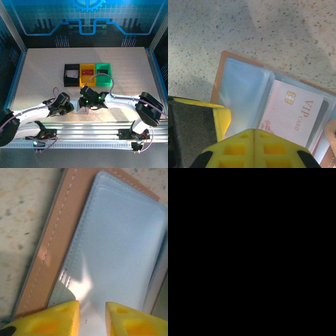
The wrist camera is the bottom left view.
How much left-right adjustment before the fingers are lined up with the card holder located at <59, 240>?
left 15mm
